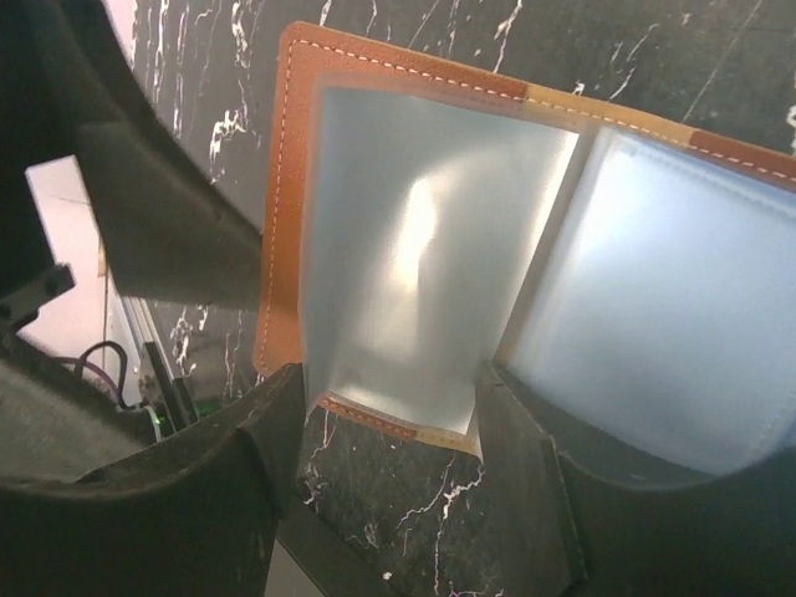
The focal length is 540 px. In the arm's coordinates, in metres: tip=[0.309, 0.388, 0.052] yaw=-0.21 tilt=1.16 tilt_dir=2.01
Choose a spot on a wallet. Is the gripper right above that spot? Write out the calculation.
Wallet: pixel (515, 224)
Spot straight below the gripper: (369, 367)
Offset right in the image: about 0.038 m
Offset up in the image: about 0.037 m
Image right, in the arm's axes = (cos(yaw), sin(yaw)) = (cos(-0.21), sin(-0.21)) = (0.978, -0.208)
Image up, in the arm's axes = (-sin(yaw), cos(yaw)) = (0.208, 0.978)
Move = offset right * image right + offset up * image up = 0.038 * (0.978, -0.208) + 0.037 * (0.208, 0.978) = (0.045, 0.028) m
Target = tip + move = (0.309, 0.388) + (0.045, 0.028) = (0.354, 0.416) m
Distance to move = sqrt(0.045^2 + 0.028^2) = 0.053 m
Lined up (within 0.02 m)? 0.053 >= 0.02, so no
